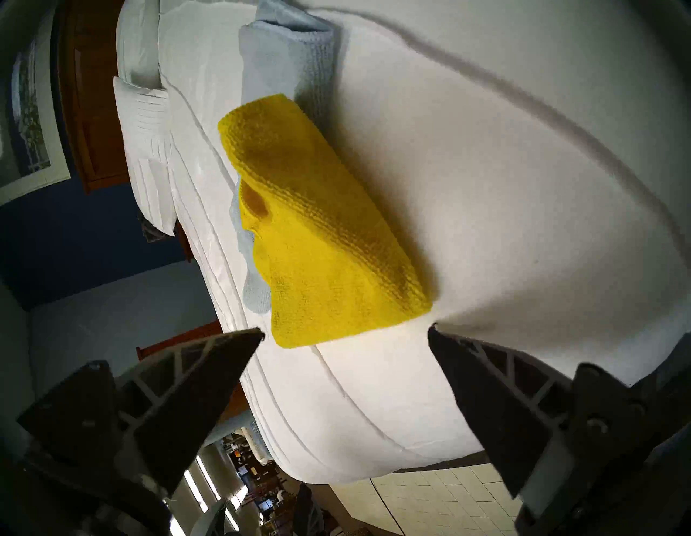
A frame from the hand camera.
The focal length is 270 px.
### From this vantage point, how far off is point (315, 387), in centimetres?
Close to 25.6 centimetres.

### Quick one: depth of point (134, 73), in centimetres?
It's 81.6 centimetres away.

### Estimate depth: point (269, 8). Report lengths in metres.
Approximately 0.150 metres.

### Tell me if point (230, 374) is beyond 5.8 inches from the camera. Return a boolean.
False

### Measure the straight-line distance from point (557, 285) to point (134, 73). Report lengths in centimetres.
My estimate is 137.2 centimetres.

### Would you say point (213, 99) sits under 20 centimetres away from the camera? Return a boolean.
False

